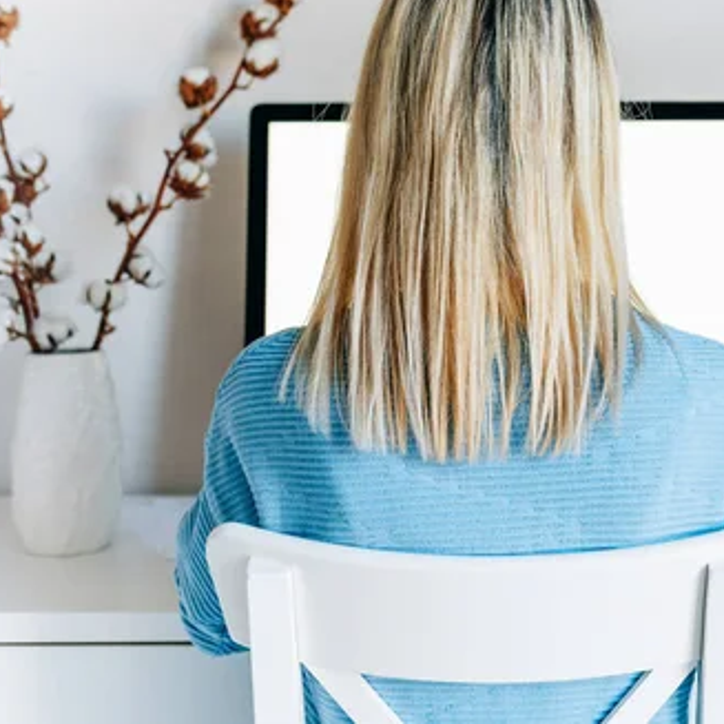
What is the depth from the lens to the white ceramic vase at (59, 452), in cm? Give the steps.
Opposite edges: (66, 353), (66, 556)
Real span across the view ≈ 19.5 cm
Span in pixels = 556 − 353 = 203 px
Focal length ≈ 1400 px
Depth = focal length × real span ÷ span in pixels = 1400 × 19.5 ÷ 203 = 134.5 cm
